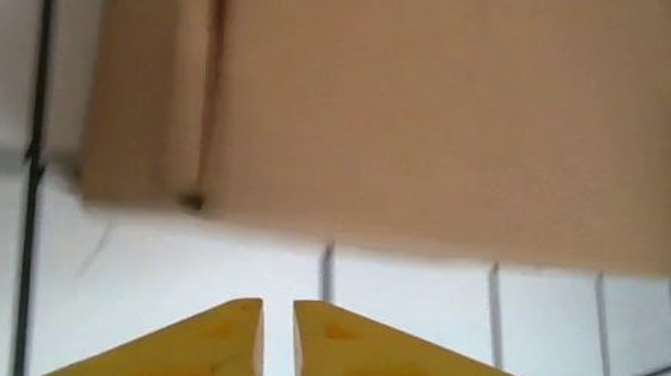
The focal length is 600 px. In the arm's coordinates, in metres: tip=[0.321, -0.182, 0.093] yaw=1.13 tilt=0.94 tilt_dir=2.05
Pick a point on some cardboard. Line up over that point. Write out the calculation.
Cardboard: at (384, 35)
Where the gripper would land: (82, 299)
Error right in the picture ~ 0.055 m
Error up in the picture ~ 0.068 m
Picture right, in the arm's axes = (cos(yaw), sin(yaw)) = (cos(1.13), sin(1.13)) = (0.427, 0.904)
Picture up, in the arm's axes = (-sin(yaw), cos(yaw)) = (-0.904, 0.427)
Move = error right * picture right + error up * picture up = 0.055 * (0.427, 0.904) + 0.068 * (-0.904, 0.427) = (-0.038, 0.079) m
Goal = tip + move = (0.321, -0.182) + (-0.038, 0.079) = (0.283, -0.103) m
Distance to move = sqrt((-0.038)**2 + 0.079**2) = 0.088 m
Lined up before the move (within 0.02 m)? 0.088 >= 0.02, so no
